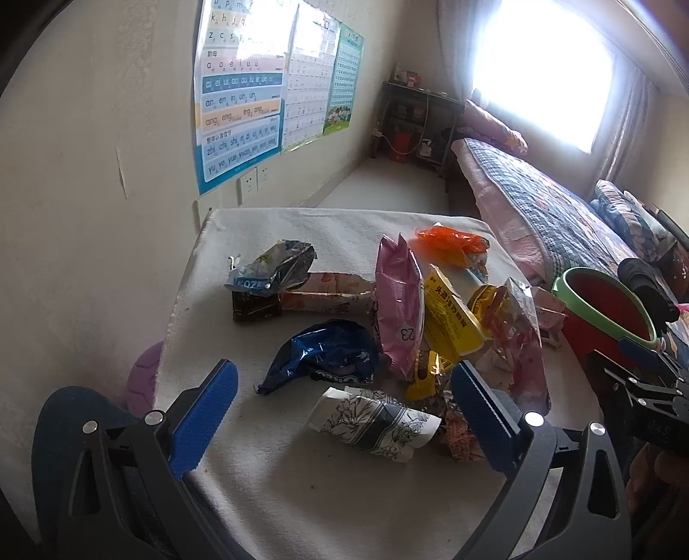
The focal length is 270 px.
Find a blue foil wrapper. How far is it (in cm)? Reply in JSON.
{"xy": [338, 350], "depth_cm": 22.6}
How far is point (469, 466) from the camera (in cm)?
17.9
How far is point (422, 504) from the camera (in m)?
0.154
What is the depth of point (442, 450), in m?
0.190
